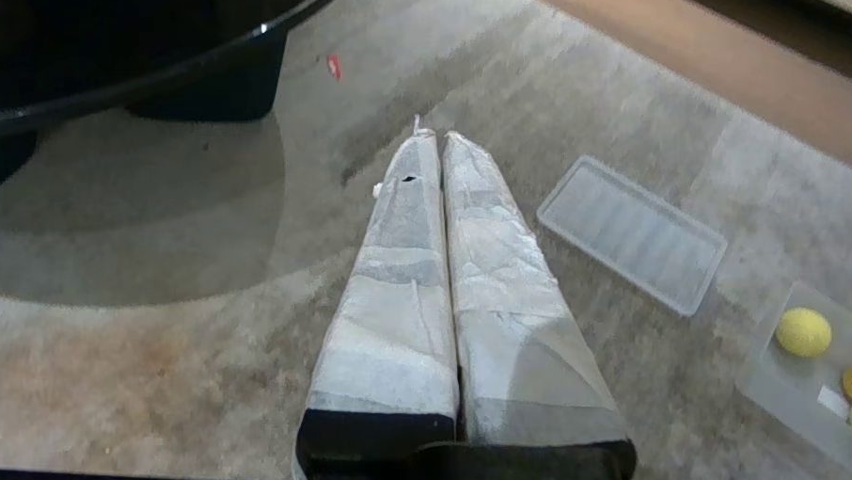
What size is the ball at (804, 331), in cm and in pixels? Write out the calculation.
Real size ≈ 6.9 cm
Edges: (795, 355), (814, 309)
Apparent size = √((814 − 795)² + (355 − 309)²) = 50 px
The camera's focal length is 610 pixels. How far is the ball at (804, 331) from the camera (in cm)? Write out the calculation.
Depth = focal length × real size / apparent size = 610 × 6.9 / 50 = 84.2 cm
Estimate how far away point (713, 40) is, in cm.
137.3
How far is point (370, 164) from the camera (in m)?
0.991
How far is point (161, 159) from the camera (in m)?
0.948
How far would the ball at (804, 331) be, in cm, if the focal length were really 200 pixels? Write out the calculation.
Depth = focal length × real size / apparent size = 200 × 6.9 / 50 = 27.6 cm
